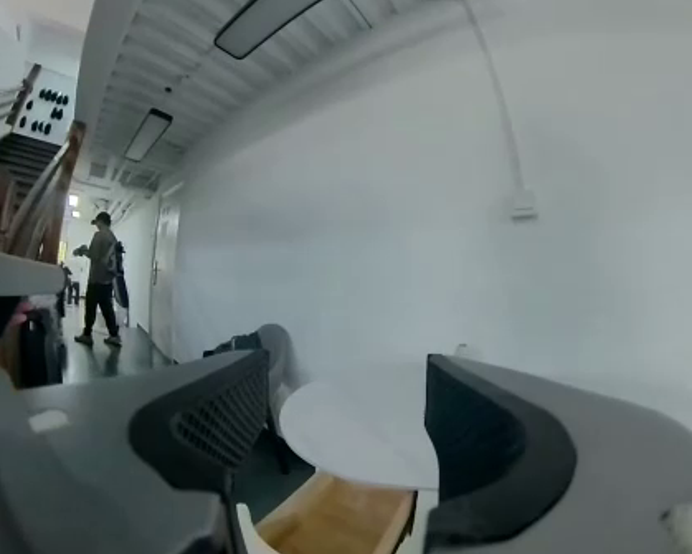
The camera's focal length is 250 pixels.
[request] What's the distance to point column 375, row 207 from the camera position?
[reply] 106.5 cm
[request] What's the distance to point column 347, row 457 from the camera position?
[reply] 44.5 cm
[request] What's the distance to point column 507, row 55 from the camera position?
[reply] 68.0 cm
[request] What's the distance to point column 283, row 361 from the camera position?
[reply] 123.6 cm
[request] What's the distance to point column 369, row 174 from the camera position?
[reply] 108.1 cm
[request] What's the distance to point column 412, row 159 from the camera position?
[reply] 96.1 cm
